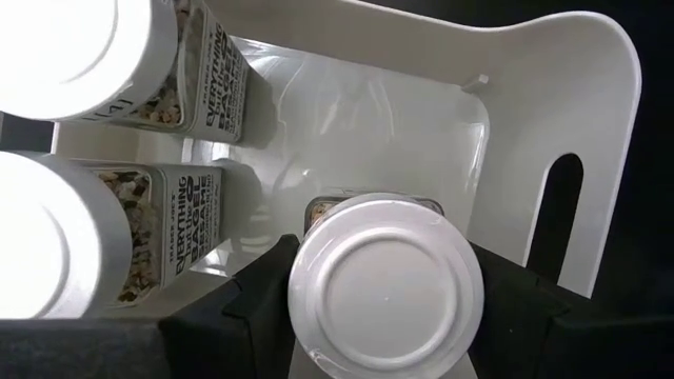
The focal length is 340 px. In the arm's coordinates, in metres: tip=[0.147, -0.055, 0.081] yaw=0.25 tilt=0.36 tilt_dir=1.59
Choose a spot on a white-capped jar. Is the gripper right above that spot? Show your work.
White-capped jar: at (384, 284)
Spot straight below the gripper: (371, 252)
Offset right in the picture ≈ -0.003 m
Offset up in the picture ≈ -0.001 m
Picture right, in the arm's axes = (cos(yaw), sin(yaw)) = (cos(0.25), sin(0.25)) = (0.969, 0.247)
Picture up, in the arm's axes = (-sin(yaw), cos(yaw)) = (-0.247, 0.969)
Move = offset right × picture right + offset up × picture up = -0.003 × (0.969, 0.247) + (-0.001) × (-0.247, 0.969) = (-0.003, -0.002) m
Target = tip + move = (0.147, -0.055) + (-0.003, -0.002) = (0.144, -0.057) m
Distance to move = √((-0.003)² + (-0.002)²) = 0.004 m
Lined up (within 0.02 m)? 0.004 < 0.02, so yes
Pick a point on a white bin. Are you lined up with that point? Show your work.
White bin: at (590, 95)
Spot straight below the gripper: (371, 252)
Offset right in the picture ≈ 0.077 m
Offset up in the picture ≈ 0.052 m
Picture right, in the arm's axes = (cos(yaw), sin(yaw)) = (cos(0.25), sin(0.25)) = (0.969, 0.247)
Picture up, in the arm's axes = (-sin(yaw), cos(yaw)) = (-0.247, 0.969)
Move = offset right × picture right + offset up × picture up = 0.077 × (0.969, 0.247) + 0.052 × (-0.247, 0.969) = (0.062, 0.069) m
Target = tip + move = (0.147, -0.055) + (0.062, 0.069) = (0.209, 0.014) m
Distance to move = √(0.062² + 0.069²) = 0.093 m
Lined up (within 0.02 m)? 0.093 ≥ 0.02, so no
